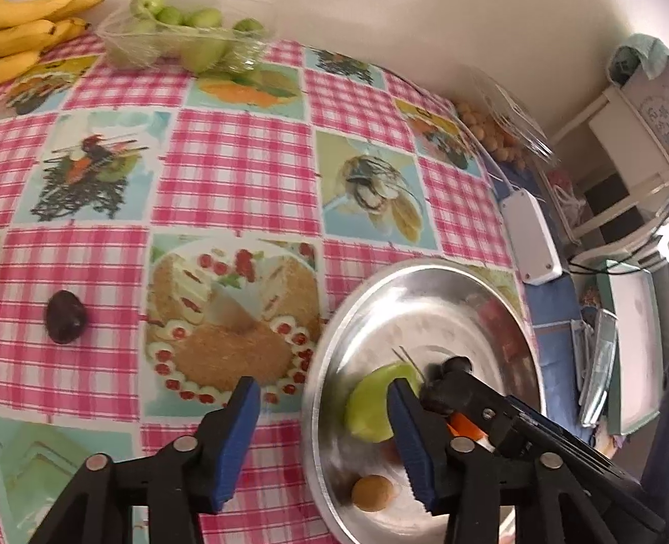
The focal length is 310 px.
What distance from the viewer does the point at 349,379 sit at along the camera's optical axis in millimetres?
195

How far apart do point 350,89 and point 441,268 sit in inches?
10.16

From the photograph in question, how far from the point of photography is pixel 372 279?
0.640ft

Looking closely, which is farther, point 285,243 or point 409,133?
point 409,133

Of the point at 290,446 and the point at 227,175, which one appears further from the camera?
the point at 227,175

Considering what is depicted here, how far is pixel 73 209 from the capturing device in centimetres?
16.0

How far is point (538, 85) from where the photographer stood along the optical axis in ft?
1.351

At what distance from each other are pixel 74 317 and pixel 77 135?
0.550 ft

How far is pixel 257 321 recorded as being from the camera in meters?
0.189

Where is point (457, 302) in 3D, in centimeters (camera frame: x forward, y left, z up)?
(25.1, -10.5, -2.4)

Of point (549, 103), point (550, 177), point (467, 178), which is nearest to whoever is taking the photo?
point (467, 178)

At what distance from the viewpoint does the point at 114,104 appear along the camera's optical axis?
0.200 meters

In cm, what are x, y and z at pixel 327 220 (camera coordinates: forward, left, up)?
(24.1, 0.5, 4.0)

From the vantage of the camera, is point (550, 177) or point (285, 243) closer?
point (285, 243)

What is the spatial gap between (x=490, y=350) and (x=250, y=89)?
1.116 feet

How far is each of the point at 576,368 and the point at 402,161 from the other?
36.5 cm

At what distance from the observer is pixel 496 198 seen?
376 millimetres

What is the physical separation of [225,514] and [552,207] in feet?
2.160

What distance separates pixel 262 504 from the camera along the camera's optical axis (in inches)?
5.60

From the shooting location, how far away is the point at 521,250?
0.339 m

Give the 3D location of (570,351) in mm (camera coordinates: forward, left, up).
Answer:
(341, -336, -102)

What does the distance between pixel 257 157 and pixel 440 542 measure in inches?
13.17

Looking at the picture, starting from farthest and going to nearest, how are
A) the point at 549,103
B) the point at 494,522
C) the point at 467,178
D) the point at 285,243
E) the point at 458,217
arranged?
the point at 549,103 → the point at 467,178 → the point at 458,217 → the point at 285,243 → the point at 494,522
